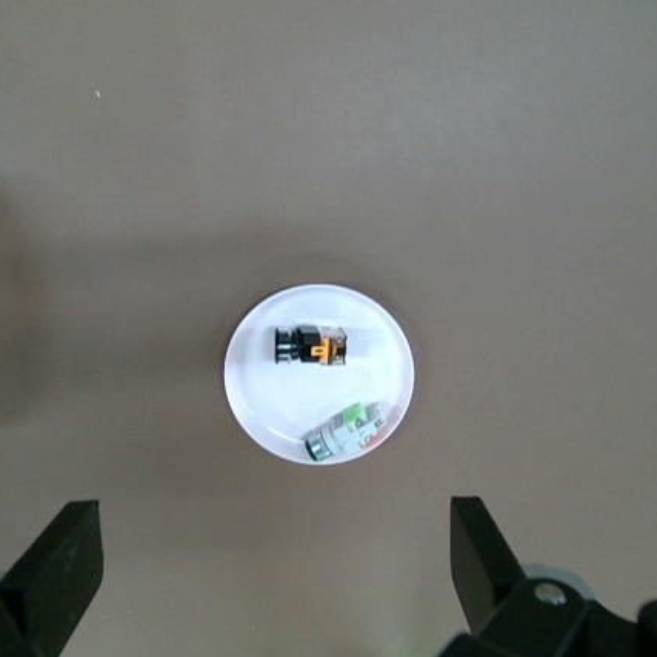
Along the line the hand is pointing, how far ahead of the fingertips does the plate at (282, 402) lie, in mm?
430 millimetres
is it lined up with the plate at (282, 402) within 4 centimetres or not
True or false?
False
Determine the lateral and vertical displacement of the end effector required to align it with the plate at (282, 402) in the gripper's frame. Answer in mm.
17 millimetres left and 101 millimetres down
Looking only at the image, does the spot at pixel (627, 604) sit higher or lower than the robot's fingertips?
Lower
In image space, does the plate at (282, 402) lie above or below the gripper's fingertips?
Above
